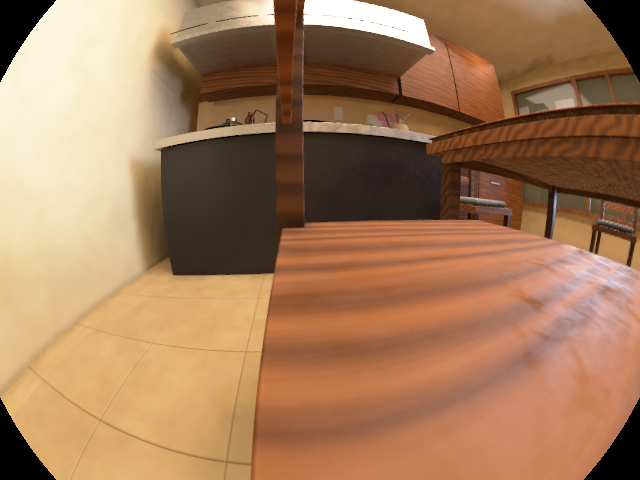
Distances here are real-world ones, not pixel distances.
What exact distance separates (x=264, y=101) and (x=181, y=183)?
1382mm

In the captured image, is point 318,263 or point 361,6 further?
point 361,6

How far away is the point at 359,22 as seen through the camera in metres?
1.010

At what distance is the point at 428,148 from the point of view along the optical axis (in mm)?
865

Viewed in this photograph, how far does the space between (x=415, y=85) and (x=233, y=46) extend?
183.6 centimetres

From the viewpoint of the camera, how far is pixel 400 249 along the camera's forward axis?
0.724ft

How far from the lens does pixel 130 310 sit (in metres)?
0.756

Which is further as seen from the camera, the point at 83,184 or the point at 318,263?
the point at 83,184

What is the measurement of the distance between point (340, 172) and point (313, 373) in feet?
4.166

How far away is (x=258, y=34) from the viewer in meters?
1.037

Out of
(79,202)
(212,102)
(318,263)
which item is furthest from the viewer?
(212,102)

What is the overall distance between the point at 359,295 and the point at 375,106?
254.2 cm

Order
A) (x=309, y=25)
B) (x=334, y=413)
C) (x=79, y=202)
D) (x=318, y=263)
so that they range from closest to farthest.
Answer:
1. (x=334, y=413)
2. (x=318, y=263)
3. (x=79, y=202)
4. (x=309, y=25)

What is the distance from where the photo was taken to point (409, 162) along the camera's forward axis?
1.286 meters

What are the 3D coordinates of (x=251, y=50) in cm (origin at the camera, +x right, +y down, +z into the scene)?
(-57.4, -158.8, 123.9)

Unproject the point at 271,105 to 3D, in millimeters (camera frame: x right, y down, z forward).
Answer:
(-510, -1415, 1917)

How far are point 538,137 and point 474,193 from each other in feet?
5.903

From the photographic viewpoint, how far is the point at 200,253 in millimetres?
1238

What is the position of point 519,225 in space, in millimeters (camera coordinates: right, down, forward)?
(2719, -198, 2029)

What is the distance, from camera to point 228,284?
3.803 ft

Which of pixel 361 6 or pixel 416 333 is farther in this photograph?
pixel 361 6

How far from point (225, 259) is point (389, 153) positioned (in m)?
1.248

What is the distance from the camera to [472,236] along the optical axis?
10.94 inches
